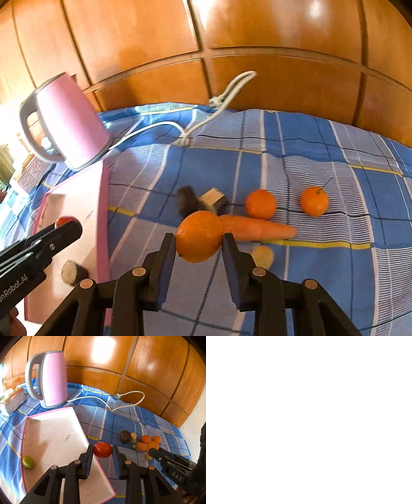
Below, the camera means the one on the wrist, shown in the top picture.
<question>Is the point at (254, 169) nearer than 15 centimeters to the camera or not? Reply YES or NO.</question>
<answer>NO</answer>
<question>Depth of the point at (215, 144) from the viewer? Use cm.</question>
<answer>33.2 centimeters</answer>
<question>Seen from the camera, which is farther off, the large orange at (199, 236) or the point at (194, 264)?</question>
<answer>the point at (194, 264)</answer>
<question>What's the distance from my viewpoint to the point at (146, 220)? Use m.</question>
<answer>0.230 meters</answer>
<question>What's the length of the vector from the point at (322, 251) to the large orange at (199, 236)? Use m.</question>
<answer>0.159 meters</answer>
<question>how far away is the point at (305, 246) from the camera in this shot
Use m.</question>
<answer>0.169 meters</answer>
